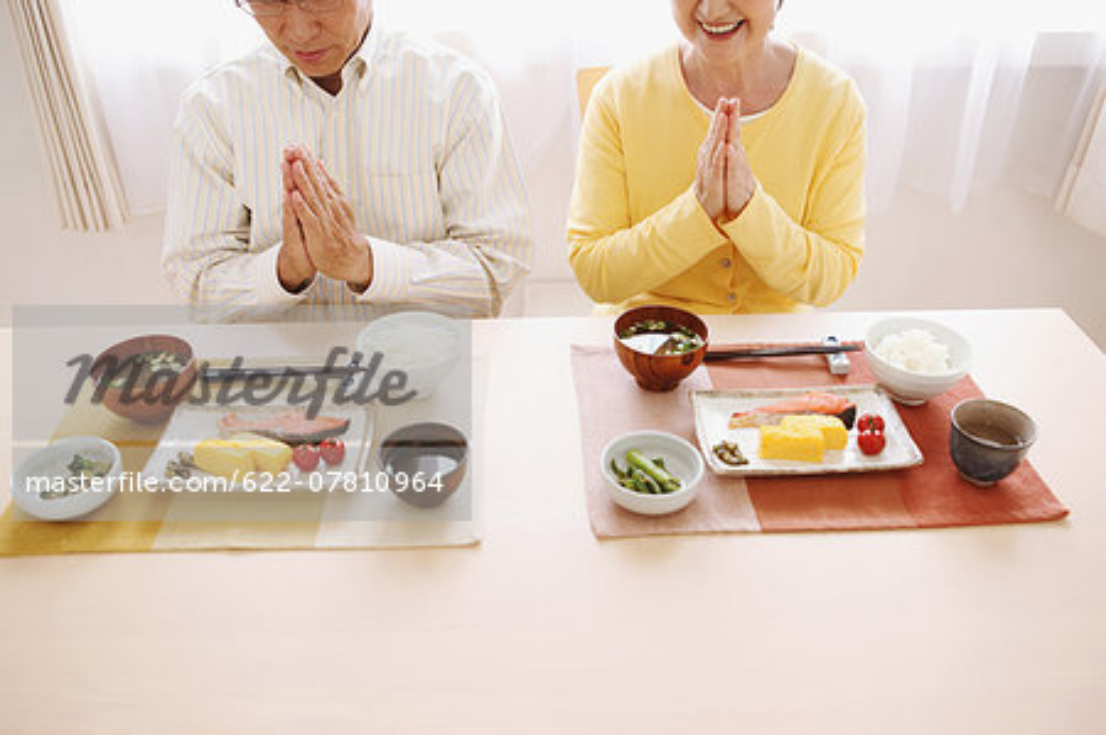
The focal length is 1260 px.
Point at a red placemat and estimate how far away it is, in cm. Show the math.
Location: (795, 492)
Edges: (583, 428), (1065, 512)
Size in pixels = √((1065 - 583)² + (512 - 428)²) = 489 px
Physical size ≈ 45.1 cm
Distance = focal length · physical size / size in pixels = 1260 · 45.1 / 489 = 116.2 cm
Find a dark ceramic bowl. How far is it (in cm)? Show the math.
Location: (141, 384)
Edges: (97, 387), (195, 369)
Size in pixels = √((195 - 97)² + (387 - 369)²) = 100 px
Physical size ≈ 9.9 cm
Distance = focal length · physical size / size in pixels = 1260 · 9.9 / 100 = 124.7 cm
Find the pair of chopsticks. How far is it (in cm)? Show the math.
Location: (283, 372)
Edges: (200, 374), (367, 369)
Size in pixels = √((367 - 200)² + (374 - 369)²) = 167 px
Physical size ≈ 17.3 cm
Distance = focal length · physical size / size in pixels = 1260 · 17.3 / 167 = 130.5 cm
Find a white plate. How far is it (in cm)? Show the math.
Location: (207, 428)
Edges: (158, 443), (369, 446)
Size in pixels = √((369 - 158)² + (446 - 443)²) = 211 px
Physical size ≈ 20.6 cm
Distance = focal length · physical size / size in pixels = 1260 · 20.6 / 211 = 123.0 cm
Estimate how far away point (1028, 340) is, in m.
1.371
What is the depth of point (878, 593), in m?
1.075
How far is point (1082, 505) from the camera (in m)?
1.154
